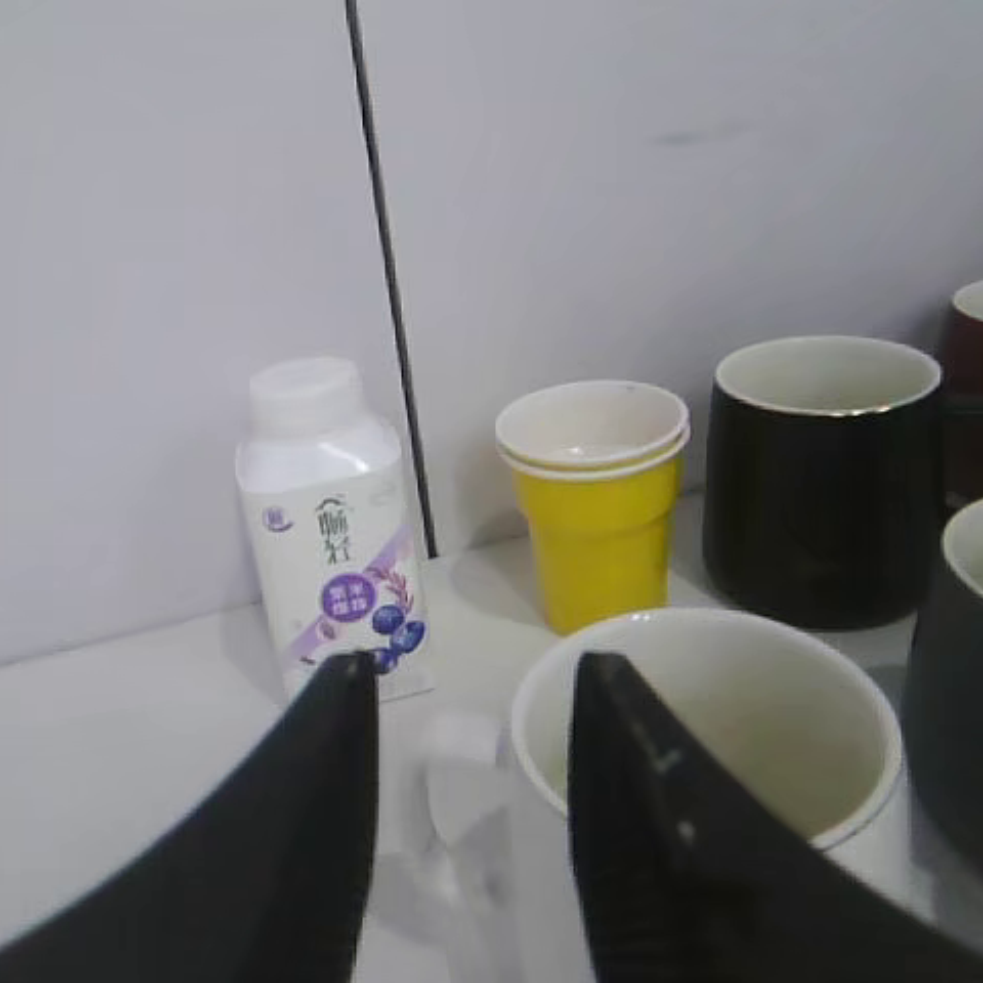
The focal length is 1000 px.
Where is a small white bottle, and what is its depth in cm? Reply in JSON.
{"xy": [320, 472], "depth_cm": 33.6}
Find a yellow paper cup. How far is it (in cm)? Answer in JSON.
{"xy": [599, 523], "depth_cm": 36.0}
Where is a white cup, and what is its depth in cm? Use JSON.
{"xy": [777, 701], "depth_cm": 23.9}
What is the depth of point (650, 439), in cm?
38.4
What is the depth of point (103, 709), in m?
0.389
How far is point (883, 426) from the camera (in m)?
0.354
